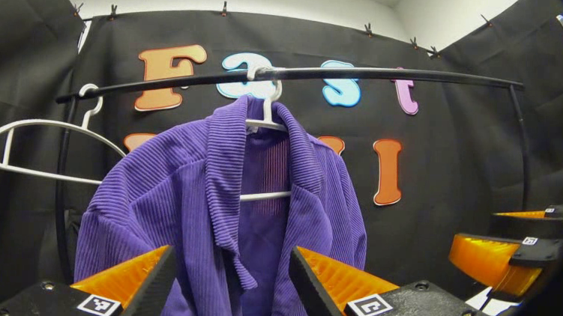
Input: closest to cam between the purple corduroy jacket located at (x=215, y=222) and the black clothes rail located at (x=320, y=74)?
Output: purple corduroy jacket
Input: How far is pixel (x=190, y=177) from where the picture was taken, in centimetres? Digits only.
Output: 20.3
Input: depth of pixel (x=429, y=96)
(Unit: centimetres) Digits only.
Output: 90.4
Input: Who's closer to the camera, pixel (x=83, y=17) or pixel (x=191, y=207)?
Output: pixel (x=191, y=207)
